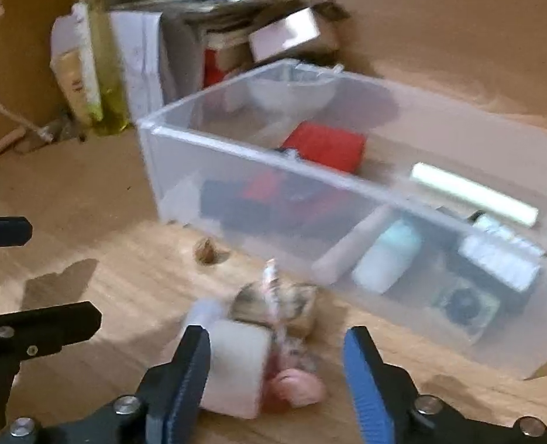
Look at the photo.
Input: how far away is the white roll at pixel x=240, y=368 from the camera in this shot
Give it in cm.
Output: 12.4 cm
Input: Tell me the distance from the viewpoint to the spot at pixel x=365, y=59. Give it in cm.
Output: 37.3 cm
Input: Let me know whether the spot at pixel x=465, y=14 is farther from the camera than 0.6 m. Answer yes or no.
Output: no
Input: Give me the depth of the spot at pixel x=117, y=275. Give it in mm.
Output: 209 mm
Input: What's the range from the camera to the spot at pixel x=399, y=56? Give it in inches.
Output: 13.8 in
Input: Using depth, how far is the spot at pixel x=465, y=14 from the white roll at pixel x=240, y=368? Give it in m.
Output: 0.376 m
